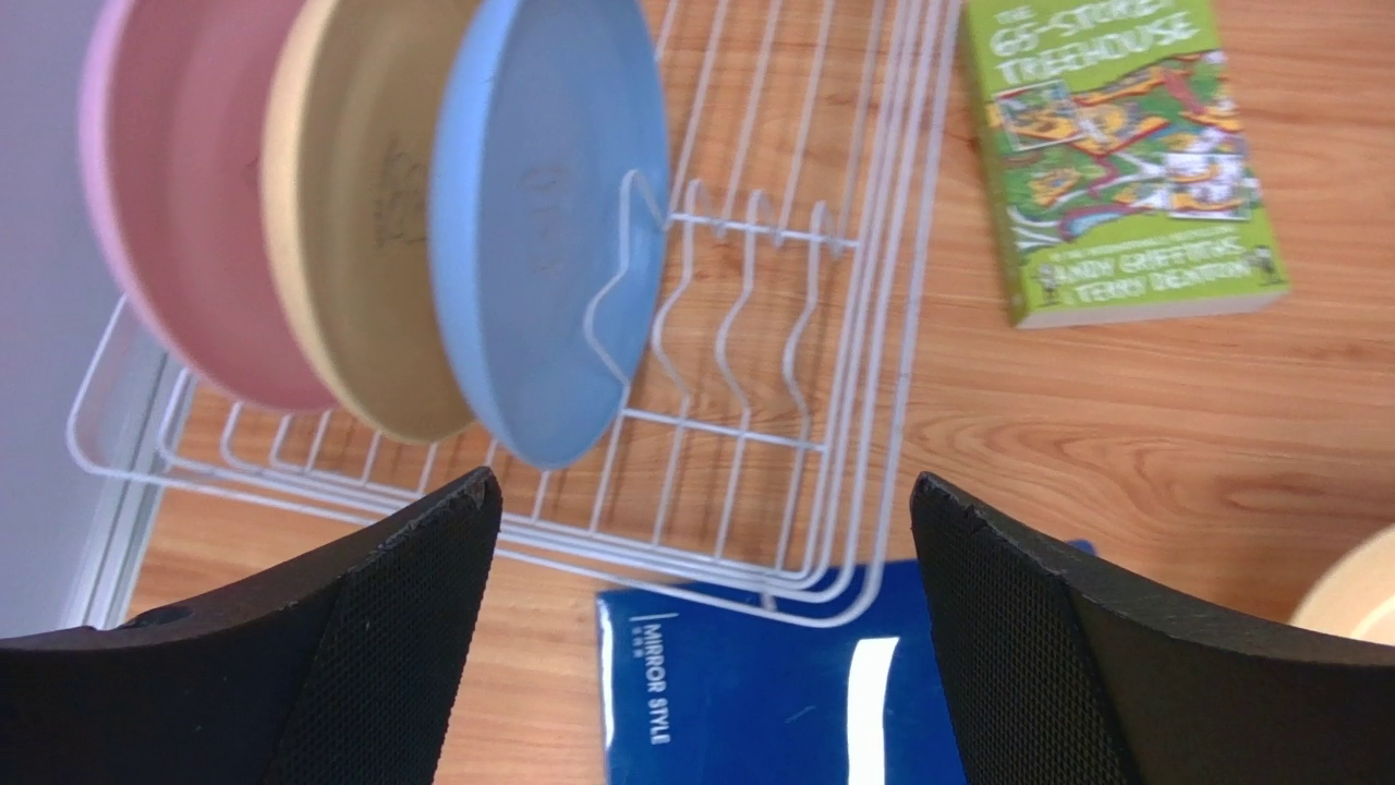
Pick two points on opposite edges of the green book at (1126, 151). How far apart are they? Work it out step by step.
Real size ~ 13.5 cm
Edges: (988, 178), (1242, 130)
Apparent size = sqrt((1242 - 988)**2 + (178 - 130)**2) = 258 px
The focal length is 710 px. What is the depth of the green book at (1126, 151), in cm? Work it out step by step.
Depth = focal length * real size / apparent size = 710 * 13.5 / 258 = 37.2 cm
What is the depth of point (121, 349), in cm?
42.0
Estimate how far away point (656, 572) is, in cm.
35.5
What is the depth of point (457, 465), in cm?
37.3
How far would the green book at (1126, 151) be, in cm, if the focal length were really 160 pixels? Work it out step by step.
Depth = focal length * real size / apparent size = 160 * 13.5 / 258 = 8.4 cm
